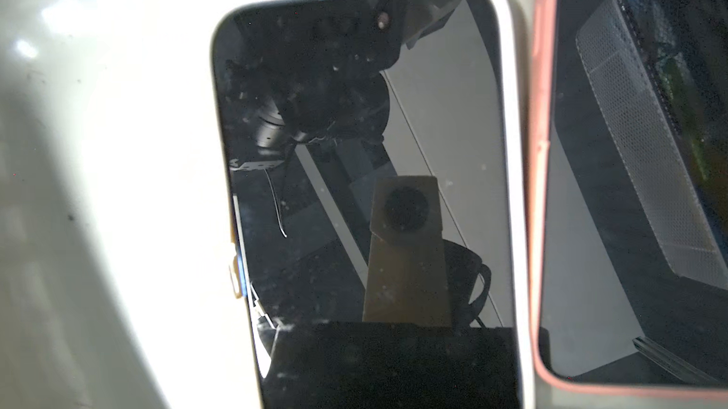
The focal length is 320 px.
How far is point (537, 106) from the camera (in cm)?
8.0
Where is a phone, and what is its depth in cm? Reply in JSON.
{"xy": [365, 82], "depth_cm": 8.4}
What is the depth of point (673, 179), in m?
0.077
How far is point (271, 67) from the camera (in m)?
0.086
